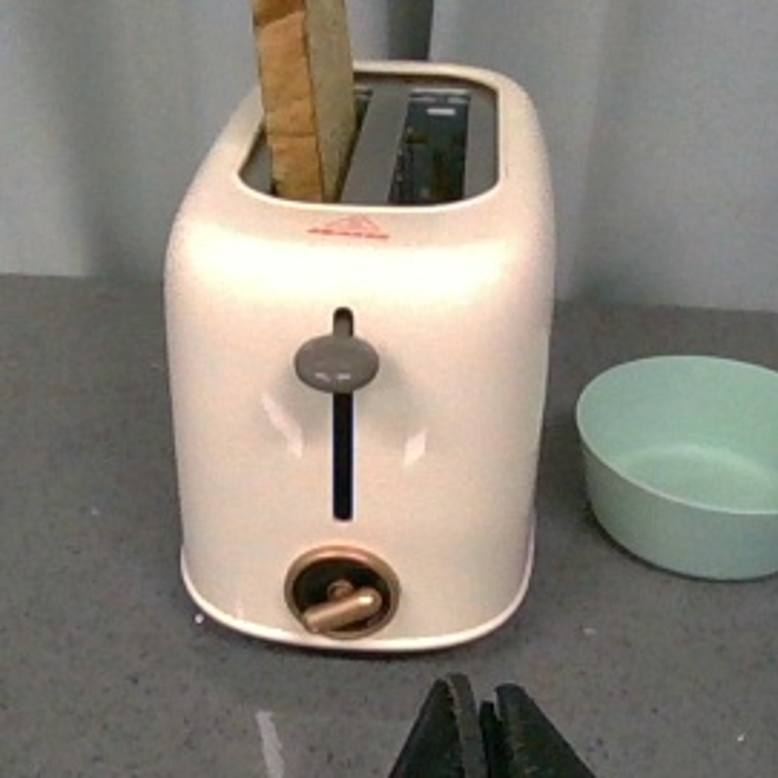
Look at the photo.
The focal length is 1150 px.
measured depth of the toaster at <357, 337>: 13.2 in.
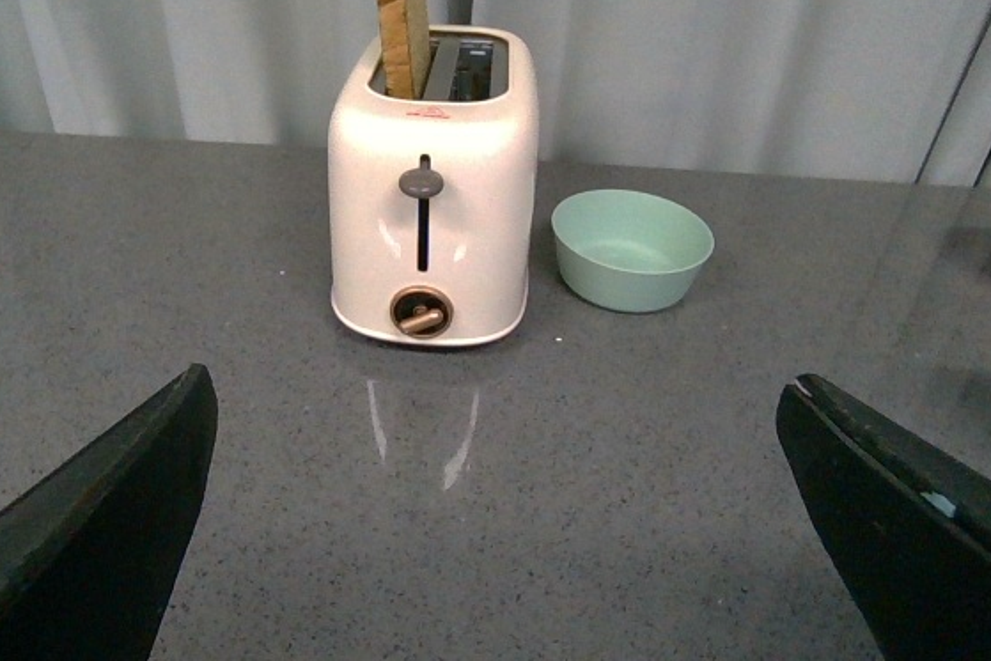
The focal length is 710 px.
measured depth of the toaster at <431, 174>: 15.0 in.
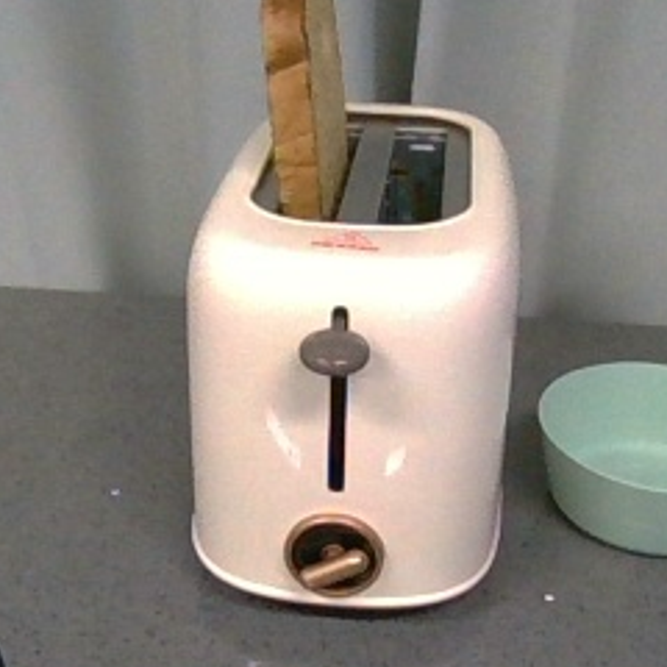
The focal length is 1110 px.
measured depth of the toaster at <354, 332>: 15.3 in.
